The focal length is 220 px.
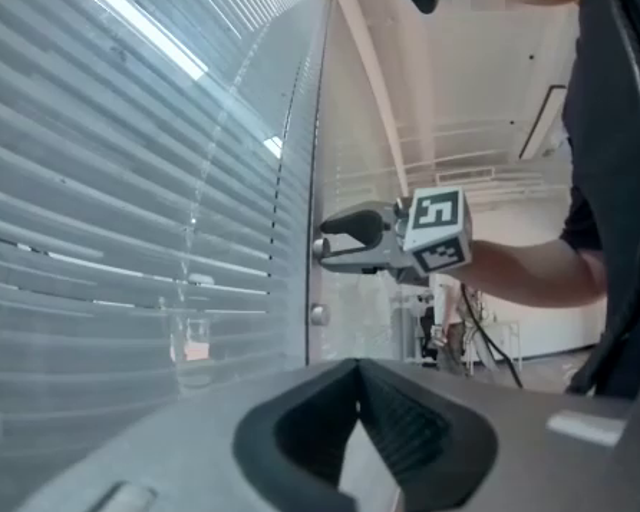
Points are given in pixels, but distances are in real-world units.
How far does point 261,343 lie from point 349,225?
0.198 meters

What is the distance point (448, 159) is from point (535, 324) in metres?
2.731

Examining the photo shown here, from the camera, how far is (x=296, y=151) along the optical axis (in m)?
0.327

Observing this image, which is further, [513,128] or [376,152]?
[513,128]

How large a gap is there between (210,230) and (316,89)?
1.310ft

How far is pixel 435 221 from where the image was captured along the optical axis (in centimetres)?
20.5

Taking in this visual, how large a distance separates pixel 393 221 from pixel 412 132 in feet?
9.793

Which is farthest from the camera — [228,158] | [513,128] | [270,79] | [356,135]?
[513,128]

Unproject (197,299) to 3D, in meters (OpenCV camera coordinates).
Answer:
(-0.108, 0.038, 0.178)

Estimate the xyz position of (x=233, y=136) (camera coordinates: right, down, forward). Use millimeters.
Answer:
(-101, -134, 222)

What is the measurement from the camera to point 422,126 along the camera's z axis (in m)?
2.352

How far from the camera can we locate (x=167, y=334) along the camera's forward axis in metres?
0.150

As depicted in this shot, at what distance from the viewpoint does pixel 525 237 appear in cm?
247.6

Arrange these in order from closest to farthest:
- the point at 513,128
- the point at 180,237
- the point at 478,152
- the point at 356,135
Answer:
1. the point at 180,237
2. the point at 356,135
3. the point at 513,128
4. the point at 478,152

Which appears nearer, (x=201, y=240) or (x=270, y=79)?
(x=201, y=240)

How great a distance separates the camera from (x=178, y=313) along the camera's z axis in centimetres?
16.1

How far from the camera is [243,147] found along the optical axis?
236 mm

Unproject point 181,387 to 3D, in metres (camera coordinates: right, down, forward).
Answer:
(-0.116, 0.108, 0.150)

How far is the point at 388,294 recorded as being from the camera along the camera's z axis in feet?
2.939

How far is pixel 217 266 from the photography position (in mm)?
200

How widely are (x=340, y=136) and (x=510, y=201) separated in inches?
149.02

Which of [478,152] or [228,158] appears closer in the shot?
[228,158]

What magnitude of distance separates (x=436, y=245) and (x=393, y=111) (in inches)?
110.67
